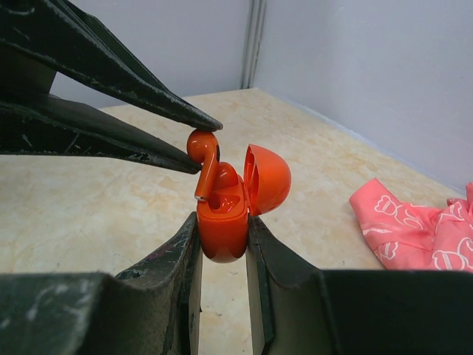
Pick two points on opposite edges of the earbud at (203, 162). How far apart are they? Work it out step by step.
Actual size ≈ 3.0 cm
Opposite edges: (203, 131), (203, 200)
Size in the image = 200 - 131 = 69 px
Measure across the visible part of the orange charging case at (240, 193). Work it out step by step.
Actual size ≈ 4.9 cm
Opposite edges: (202, 246), (272, 152)
Size in the image = √((272 - 202)² + (246 - 152)²) = 117 px
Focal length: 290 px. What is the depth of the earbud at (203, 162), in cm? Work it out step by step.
Distance = focal length · actual size / size in the image = 290 · 3.0 / 69 = 12.6 cm
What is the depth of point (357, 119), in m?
0.685
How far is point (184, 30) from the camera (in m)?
0.741
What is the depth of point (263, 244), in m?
0.101
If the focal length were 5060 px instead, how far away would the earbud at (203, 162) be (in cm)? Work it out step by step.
Distance = focal length · actual size / size in the image = 5060 · 3.0 / 69 = 220.0 cm
